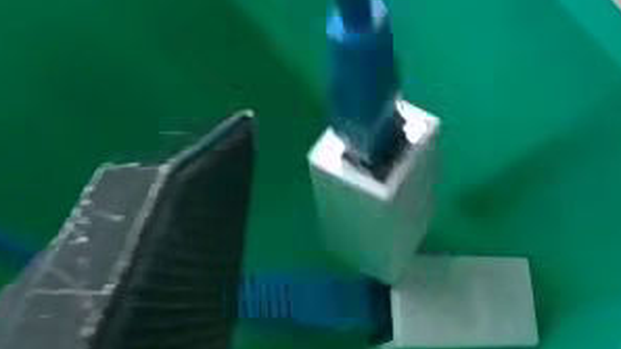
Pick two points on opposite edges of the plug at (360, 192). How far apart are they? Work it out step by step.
Physical size ≈ 2.4 cm
Opposite edges: (314, 192), (433, 192)
Apparent size = 433 − 314 = 119 px
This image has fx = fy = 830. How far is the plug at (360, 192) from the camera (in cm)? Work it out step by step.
Depth = focal length × physical size / apparent size = 830 × 2.4 / 119 = 16.7 cm
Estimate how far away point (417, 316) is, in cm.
18.1
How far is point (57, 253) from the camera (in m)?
0.065
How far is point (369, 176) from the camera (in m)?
0.156
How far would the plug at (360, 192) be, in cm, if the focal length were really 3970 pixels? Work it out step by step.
Depth = focal length × physical size / apparent size = 3970 × 2.4 / 119 = 80.1 cm
